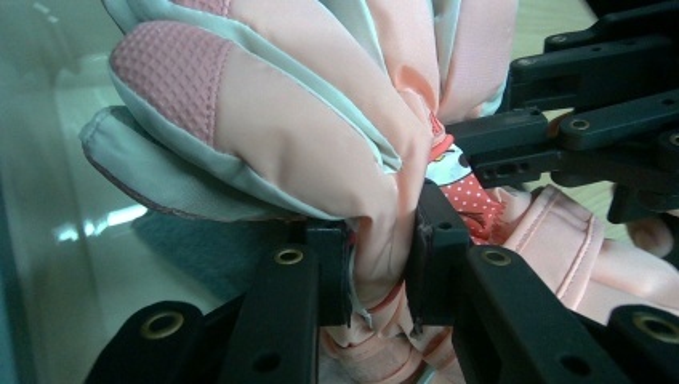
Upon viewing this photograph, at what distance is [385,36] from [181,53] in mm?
43

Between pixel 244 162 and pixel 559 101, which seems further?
pixel 559 101

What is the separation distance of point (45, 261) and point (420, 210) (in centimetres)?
15.9

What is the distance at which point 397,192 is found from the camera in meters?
0.08

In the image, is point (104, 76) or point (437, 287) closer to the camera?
point (437, 287)

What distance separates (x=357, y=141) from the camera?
0.07 m

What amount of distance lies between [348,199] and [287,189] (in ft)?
0.04

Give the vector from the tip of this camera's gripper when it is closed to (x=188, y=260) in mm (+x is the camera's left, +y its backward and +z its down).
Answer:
(84, -57, 26)

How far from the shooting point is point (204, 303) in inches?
6.58

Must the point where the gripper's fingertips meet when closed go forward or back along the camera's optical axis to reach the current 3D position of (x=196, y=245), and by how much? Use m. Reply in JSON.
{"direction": "forward", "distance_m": 0.061}

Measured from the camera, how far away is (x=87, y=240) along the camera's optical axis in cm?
15.6

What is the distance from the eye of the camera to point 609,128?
94 millimetres

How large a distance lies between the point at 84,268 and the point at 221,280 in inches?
2.32

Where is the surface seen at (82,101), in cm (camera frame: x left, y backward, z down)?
(13.5, -18.0, -4.8)

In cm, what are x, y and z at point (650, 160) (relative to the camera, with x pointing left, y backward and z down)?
(-8.5, -9.5, -0.9)

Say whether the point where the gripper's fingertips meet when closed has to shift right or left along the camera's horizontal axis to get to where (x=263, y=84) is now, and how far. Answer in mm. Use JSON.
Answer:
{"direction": "left", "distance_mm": 24}

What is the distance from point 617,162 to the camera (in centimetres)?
9.7

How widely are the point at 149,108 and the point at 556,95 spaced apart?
14.4 centimetres

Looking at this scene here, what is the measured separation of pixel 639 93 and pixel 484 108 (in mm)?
76

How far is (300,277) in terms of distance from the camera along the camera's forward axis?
0.07 meters

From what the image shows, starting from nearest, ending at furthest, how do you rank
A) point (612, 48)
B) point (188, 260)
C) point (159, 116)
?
1. point (159, 116)
2. point (612, 48)
3. point (188, 260)

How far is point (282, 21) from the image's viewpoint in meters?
0.07

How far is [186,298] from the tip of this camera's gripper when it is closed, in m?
0.11

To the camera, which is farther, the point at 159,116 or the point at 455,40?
the point at 455,40

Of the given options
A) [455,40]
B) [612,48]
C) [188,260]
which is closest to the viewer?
[455,40]

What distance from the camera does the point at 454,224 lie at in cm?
7.5

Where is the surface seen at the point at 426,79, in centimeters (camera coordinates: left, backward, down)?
(-2.2, -8.6, -2.8)
